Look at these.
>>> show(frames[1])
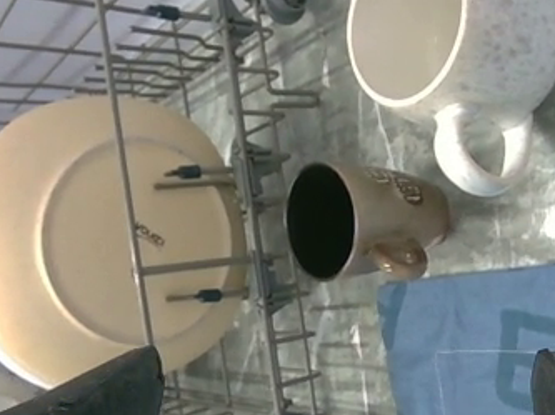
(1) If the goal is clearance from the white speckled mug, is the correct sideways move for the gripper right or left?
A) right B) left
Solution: B
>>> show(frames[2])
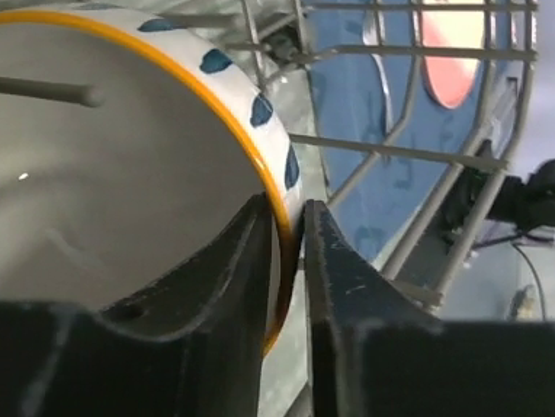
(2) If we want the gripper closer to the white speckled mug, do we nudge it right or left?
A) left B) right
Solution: A
